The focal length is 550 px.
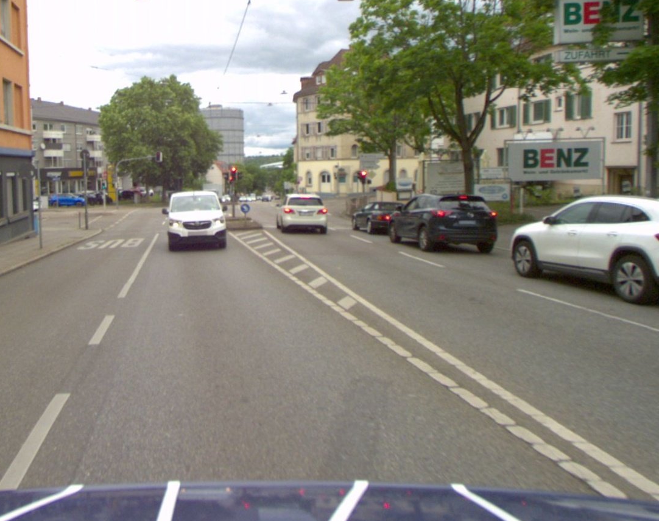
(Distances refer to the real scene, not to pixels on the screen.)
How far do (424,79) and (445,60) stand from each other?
462 cm

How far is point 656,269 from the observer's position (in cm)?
922

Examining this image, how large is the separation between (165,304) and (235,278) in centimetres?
289

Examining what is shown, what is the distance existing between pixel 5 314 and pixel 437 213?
11.7m

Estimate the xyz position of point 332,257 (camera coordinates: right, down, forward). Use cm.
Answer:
(-13, -10, 1527)

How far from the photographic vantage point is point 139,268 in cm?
1298

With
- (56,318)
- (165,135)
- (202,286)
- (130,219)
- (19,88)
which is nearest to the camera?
(56,318)

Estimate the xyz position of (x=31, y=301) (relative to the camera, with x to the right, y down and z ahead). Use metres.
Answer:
(-5.26, 0.79, 8.90)

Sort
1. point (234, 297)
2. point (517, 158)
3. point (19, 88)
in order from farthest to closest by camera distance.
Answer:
point (517, 158)
point (19, 88)
point (234, 297)

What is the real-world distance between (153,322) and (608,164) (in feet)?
97.2

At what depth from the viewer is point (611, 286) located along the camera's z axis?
33.1 feet

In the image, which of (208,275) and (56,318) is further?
(208,275)

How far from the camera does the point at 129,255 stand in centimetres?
1602

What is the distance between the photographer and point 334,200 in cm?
5874

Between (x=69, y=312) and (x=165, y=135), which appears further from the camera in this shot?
(x=165, y=135)

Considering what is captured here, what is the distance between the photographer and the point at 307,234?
22.2 meters

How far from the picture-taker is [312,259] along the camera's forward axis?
14.5 meters

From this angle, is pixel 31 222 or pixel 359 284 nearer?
pixel 359 284

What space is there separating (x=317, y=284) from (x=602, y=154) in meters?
25.6

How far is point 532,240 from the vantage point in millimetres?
12021

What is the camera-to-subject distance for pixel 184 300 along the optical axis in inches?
353

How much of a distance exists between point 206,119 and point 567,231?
7026cm

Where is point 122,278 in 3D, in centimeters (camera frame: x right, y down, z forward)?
(-449, 44, 1138)
